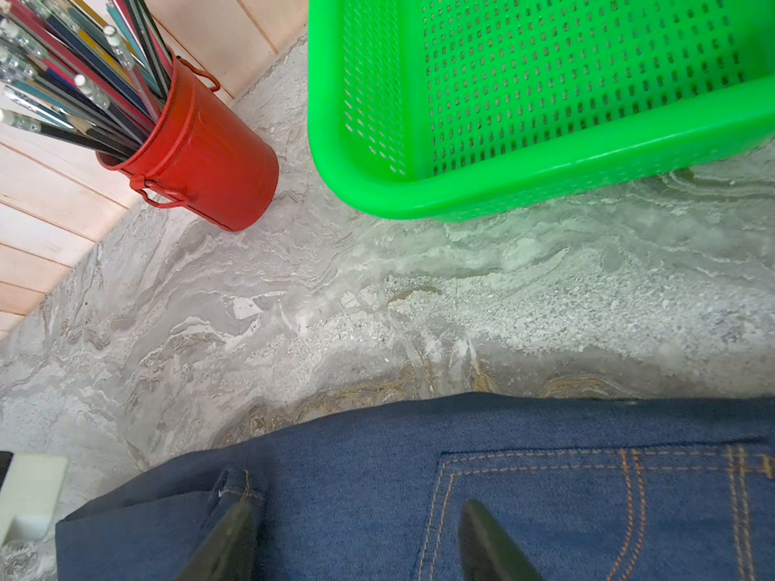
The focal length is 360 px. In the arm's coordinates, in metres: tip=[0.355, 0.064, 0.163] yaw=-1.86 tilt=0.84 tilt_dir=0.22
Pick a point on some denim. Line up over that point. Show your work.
Denim: pixel (697, 519)
Going straight down, the gripper lands at: (463, 468)
Error right in the image ≈ 0.095 m
Error up in the image ≈ -0.012 m
Image right, in the arm's axes = (cos(yaw), sin(yaw)) = (cos(-1.86), sin(-1.86)) = (-0.285, -0.958)
Image up, in the arm's axes = (-sin(yaw), cos(yaw)) = (0.958, -0.285)
Move = error right · image right + error up · image up = 0.095 · (-0.285, -0.958) + (-0.012) · (0.958, -0.285) = (-0.039, -0.088) m
New position = tip + move = (0.355, 0.064) + (-0.039, -0.088) = (0.316, -0.024) m
Distance to move = √((-0.039)² + (-0.088)²) = 0.096 m
Lined up to begin with (within 0.02 m)? 0.096 ≥ 0.02, so no
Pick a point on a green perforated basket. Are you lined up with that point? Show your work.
Green perforated basket: pixel (483, 105)
Going straight down, the gripper lands at: (463, 468)
Error right in the image ≈ 0.023 m
Error up in the image ≈ 0.229 m
Image right, in the arm's axes = (cos(yaw), sin(yaw)) = (cos(-1.86), sin(-1.86)) = (-0.285, -0.958)
Image up, in the arm's axes = (-sin(yaw), cos(yaw)) = (0.958, -0.285)
Move = error right · image right + error up · image up = 0.023 · (-0.285, -0.958) + 0.229 · (0.958, -0.285) = (0.213, -0.087) m
New position = tip + move = (0.355, 0.064) + (0.213, -0.087) = (0.568, -0.023) m
Distance to move = √(0.213² + (-0.087)²) = 0.230 m
Lined up (within 0.02 m)? 0.230 ≥ 0.02, so no
